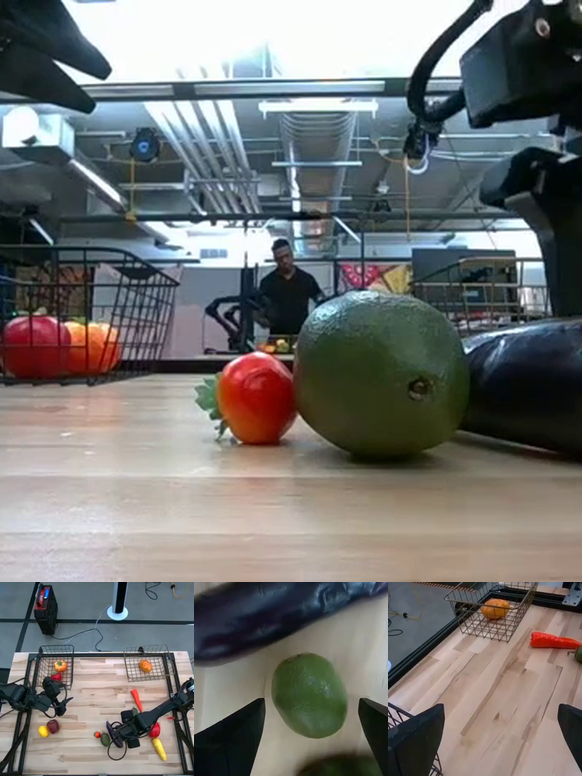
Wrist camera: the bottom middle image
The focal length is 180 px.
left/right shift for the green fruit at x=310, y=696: 0.5 cm to the left
